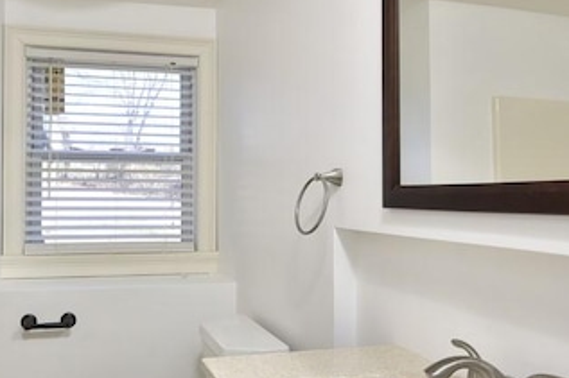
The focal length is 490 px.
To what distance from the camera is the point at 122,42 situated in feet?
7.68

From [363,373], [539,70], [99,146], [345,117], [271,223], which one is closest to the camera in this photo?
[539,70]

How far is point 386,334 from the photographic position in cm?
137

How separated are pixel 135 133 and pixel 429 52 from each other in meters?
1.67

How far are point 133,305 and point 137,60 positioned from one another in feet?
4.06

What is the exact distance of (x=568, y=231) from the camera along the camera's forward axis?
2.76 ft

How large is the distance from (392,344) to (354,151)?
20.0 inches

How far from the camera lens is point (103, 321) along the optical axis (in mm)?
2042

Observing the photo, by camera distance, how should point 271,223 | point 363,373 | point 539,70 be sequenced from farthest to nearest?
point 271,223 > point 363,373 > point 539,70

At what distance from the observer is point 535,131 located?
92 centimetres

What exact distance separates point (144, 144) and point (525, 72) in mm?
1862

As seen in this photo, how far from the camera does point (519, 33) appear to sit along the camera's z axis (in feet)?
3.12

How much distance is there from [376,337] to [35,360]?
144 cm

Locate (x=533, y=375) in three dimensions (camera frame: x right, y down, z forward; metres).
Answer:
(0.42, 0.33, 0.97)

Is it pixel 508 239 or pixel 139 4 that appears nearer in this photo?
pixel 508 239

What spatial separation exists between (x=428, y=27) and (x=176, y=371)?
5.80 feet

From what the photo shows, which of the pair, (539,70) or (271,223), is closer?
(539,70)

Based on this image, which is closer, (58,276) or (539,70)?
(539,70)

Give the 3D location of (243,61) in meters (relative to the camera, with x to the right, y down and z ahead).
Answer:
(-0.19, -0.56, 2.11)

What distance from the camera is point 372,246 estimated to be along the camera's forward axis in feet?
4.64

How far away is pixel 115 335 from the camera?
207cm

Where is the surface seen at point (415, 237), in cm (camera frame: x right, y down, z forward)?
(27, 11, 116)

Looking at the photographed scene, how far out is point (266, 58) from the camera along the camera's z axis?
1.86 m
